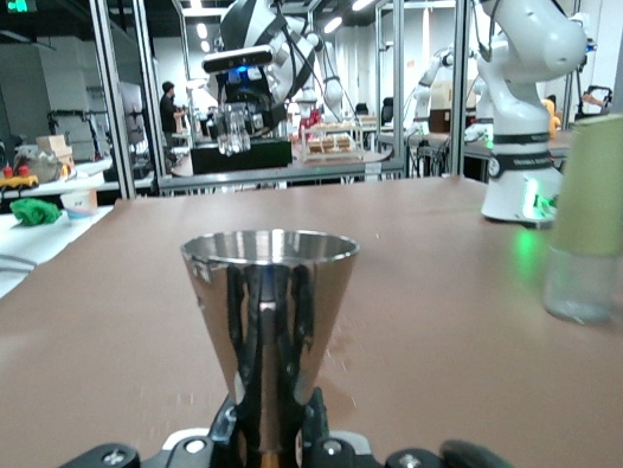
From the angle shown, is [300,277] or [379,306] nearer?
[300,277]

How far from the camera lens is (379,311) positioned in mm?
612

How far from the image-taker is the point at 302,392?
0.118 meters

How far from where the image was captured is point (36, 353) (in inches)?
21.12

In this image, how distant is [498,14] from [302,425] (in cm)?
93.5

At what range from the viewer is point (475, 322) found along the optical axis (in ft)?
1.846

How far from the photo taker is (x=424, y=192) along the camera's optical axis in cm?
142.1

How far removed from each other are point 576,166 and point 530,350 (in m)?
0.214

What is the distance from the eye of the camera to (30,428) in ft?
1.310

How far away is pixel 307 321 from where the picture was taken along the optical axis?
0.351 feet

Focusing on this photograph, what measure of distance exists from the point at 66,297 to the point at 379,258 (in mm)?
525

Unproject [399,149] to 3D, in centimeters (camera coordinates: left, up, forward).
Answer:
(-43.7, 41.5, 230.6)

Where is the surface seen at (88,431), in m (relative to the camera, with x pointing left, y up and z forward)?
(0.198, -0.175, 0.392)

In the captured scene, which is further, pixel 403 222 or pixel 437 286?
pixel 403 222

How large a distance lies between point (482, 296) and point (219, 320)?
1.947 feet

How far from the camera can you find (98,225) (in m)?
1.211

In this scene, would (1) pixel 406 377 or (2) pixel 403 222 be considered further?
(2) pixel 403 222

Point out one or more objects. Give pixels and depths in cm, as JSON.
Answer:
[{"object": "bottle", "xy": [586, 220], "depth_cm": 52.4}, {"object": "jigger", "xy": [268, 328], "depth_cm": 10.4}]
